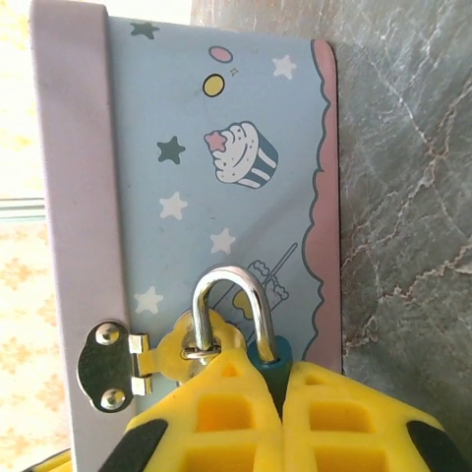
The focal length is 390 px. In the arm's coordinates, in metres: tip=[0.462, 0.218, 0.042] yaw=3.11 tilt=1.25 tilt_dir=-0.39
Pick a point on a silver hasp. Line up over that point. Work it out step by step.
Silver hasp: pixel (107, 367)
Going straight down, the gripper lands at: (374, 362)
Gap right in the picture ≈ -0.014 m
Gap up in the picture ≈ 0.003 m
Picture right, in the arm's axes = (cos(yaw), sin(yaw)) = (cos(3.11), sin(3.11)) = (-1.000, 0.032)
Picture up, in the arm's axes = (-sin(yaw), cos(yaw)) = (-0.032, -1.000)
Move = gap right * picture right + gap up * picture up = -0.014 * (-1.000, 0.032) + 0.003 * (-0.032, -1.000) = (0.014, -0.003) m
Target = tip + move = (0.462, 0.218) + (0.014, -0.003) = (0.476, 0.215) m
Length of the move = sqrt(0.014^2 + (-0.003)^2) = 0.014 m
Lined up before the move (within 0.02 m)? 0.014 < 0.02, so yes
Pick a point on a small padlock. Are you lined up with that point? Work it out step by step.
Small padlock: pixel (231, 276)
Going straight down, the gripper lands at: (374, 362)
Gap right in the picture ≈ -0.006 m
Gap up in the picture ≈ 0.025 m
Picture right, in the arm's axes = (cos(yaw), sin(yaw)) = (cos(3.11), sin(3.11)) = (-1.000, 0.032)
Picture up, in the arm's axes = (-sin(yaw), cos(yaw)) = (-0.032, -1.000)
Move = gap right * picture right + gap up * picture up = -0.006 * (-1.000, 0.032) + 0.025 * (-0.032, -1.000) = (0.005, -0.025) m
Target = tip + move = (0.462, 0.218) + (0.005, -0.025) = (0.467, 0.193) m
Length of the move = sqrt(0.005^2 + (-0.025)^2) = 0.025 m
Lined up (within 0.02 m)? 0.025 >= 0.02, so no
